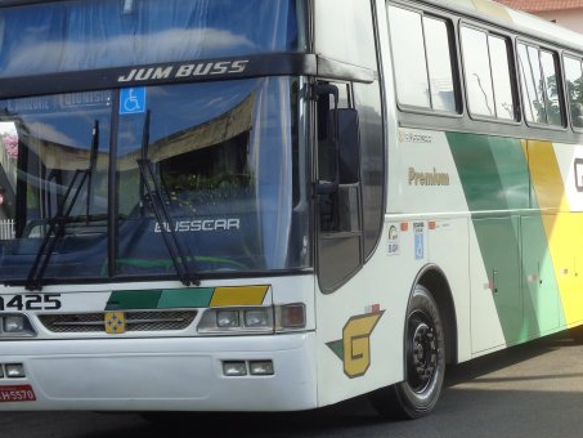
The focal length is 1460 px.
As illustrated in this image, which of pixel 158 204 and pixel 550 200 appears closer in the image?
pixel 158 204

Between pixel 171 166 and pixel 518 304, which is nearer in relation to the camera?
pixel 171 166

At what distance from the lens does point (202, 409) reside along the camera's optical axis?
882 centimetres

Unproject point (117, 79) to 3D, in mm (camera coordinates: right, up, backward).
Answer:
(-1092, 878, -9170)

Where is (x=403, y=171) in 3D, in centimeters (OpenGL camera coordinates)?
(78, 33, -1021)

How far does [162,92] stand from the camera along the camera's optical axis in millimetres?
9075

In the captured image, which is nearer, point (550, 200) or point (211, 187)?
point (211, 187)

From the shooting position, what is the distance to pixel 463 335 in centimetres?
1119

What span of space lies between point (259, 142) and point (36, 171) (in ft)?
4.89

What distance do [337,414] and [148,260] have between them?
8.80ft

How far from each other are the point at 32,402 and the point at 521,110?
18.7 feet

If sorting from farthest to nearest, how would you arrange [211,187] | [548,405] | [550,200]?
[550,200] → [548,405] → [211,187]

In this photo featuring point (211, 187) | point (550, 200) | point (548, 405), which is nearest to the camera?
point (211, 187)

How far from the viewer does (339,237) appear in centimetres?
915

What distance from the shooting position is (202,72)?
8982 millimetres

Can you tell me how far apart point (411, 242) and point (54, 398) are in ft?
9.09

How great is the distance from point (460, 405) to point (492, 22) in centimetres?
339

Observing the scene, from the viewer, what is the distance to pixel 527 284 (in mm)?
12723

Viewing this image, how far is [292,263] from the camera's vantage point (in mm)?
8705

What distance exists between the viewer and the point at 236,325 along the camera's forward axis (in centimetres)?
873

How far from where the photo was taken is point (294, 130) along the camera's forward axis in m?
8.83

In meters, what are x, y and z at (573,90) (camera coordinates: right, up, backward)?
(2.85, 1.29, -14.67)

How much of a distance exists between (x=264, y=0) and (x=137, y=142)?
47.1 inches
